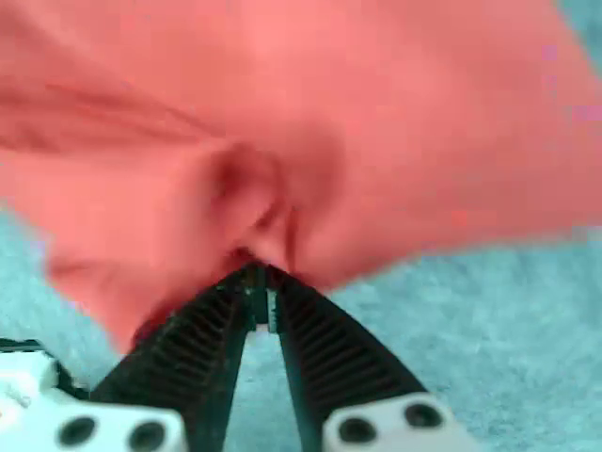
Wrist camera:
Operator: In the actual world, the red shirt at x=309, y=122 is how far from the spot at pixel x=436, y=426 (centimeters)? Answer in JSON.
Robot: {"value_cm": 9}
Operator: Please tell me the depth of the red shirt at x=309, y=122 as seen from the camera. Give it in centimeters. Answer in JSON.
Robot: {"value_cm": 13}
Operator: Compute the depth of the spot at pixel x=295, y=162 in camera coordinates. Give it in centimeters. Answer in JSON.
Robot: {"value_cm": 14}
Operator: Camera-to-spot at pixel x=18, y=256 range (centimeters)? Answer in JSON.
Robot: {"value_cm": 20}
Operator: is the camera less than 3 cm away from the spot at pixel x=436, y=426
Answer in JSON.
Robot: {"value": false}
Operator: I'd like the distance from the camera to the spot at pixel x=245, y=148. Give it in centimeters. Answer in JSON.
Robot: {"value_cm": 14}
